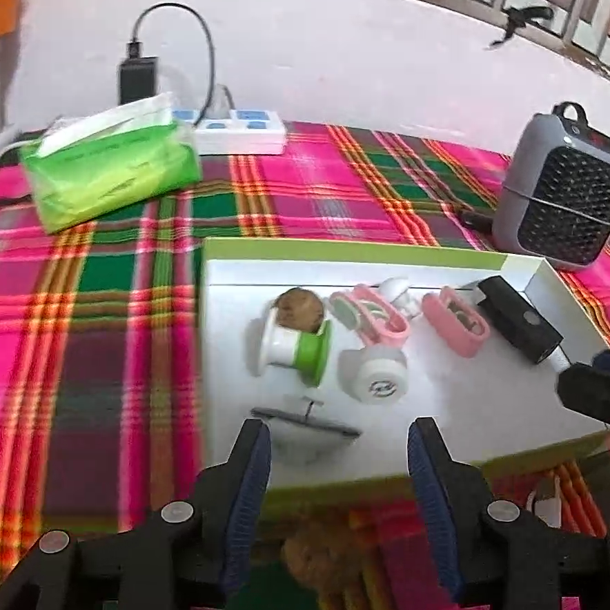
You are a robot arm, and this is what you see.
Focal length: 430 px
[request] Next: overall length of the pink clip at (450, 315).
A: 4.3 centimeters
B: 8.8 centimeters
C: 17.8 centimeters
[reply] A
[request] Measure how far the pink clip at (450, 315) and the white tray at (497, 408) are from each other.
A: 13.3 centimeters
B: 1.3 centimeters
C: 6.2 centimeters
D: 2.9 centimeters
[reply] C
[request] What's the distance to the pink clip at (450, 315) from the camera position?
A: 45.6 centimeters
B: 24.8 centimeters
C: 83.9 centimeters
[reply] B
